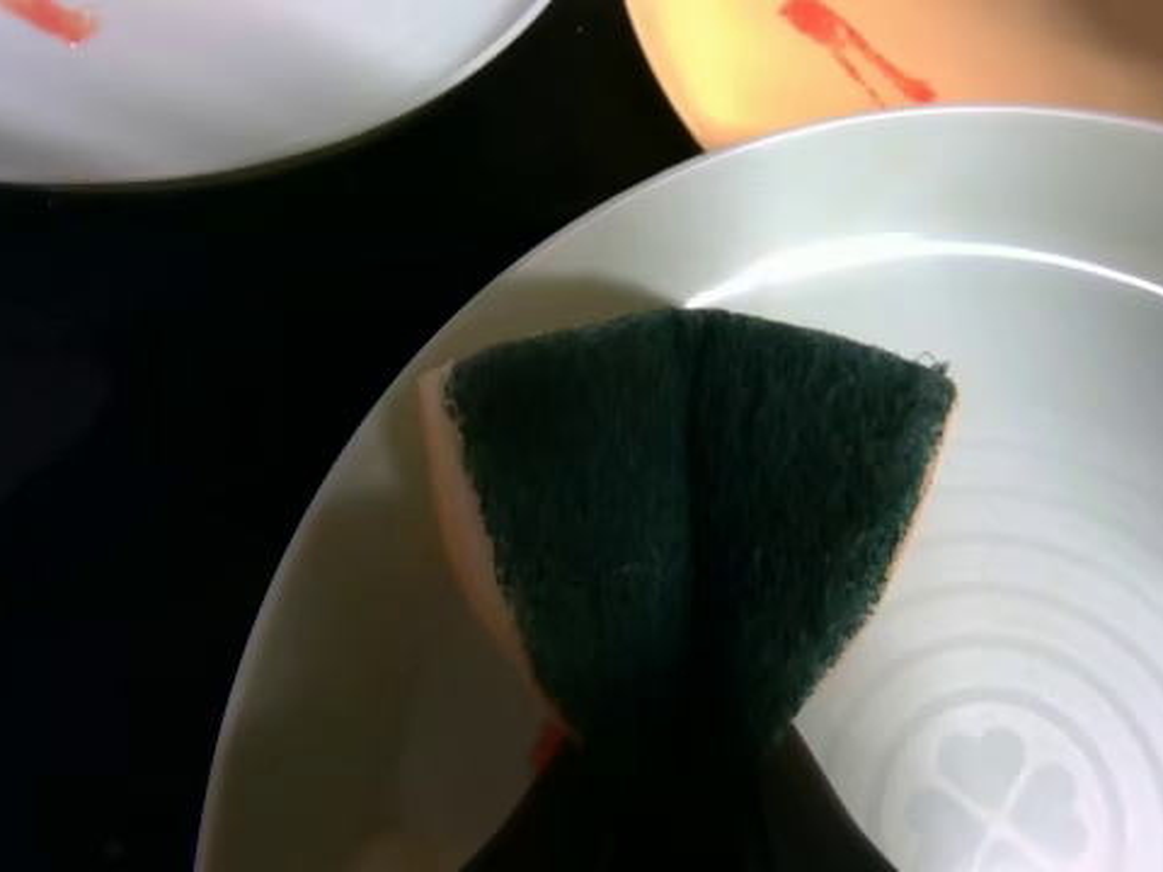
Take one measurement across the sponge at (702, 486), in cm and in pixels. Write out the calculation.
True size ≈ 4.5 cm
Endpoints: (670, 311), (756, 768)
Apparent size = √((756 - 670)² + (768 - 311)²) = 465 px
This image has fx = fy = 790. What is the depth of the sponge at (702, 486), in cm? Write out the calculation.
Depth = focal length · true size / apparent size = 790 · 4.5 / 465 = 7.6 cm
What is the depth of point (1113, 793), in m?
0.104
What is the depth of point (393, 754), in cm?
9.9
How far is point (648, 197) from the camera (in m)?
0.107
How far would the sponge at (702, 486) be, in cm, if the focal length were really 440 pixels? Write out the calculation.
Depth = focal length · true size / apparent size = 440 · 4.5 / 465 = 4.3 cm
